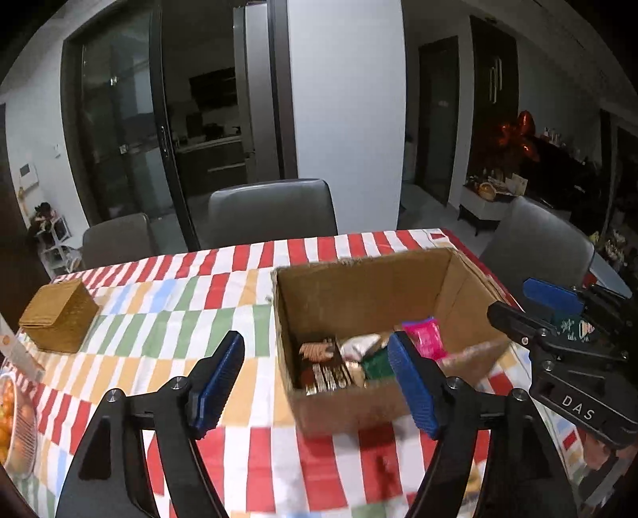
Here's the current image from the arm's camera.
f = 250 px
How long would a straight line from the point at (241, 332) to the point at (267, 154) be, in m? Looks like 1.214 m.
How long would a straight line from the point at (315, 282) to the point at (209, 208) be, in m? Looks like 0.531 m.
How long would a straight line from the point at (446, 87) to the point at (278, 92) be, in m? Looks like 2.283 m.
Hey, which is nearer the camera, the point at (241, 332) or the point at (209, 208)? Going with the point at (241, 332).
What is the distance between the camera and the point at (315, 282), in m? The point at (315, 282) sits about 0.274 m away.
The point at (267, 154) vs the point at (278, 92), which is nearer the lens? Going with the point at (278, 92).
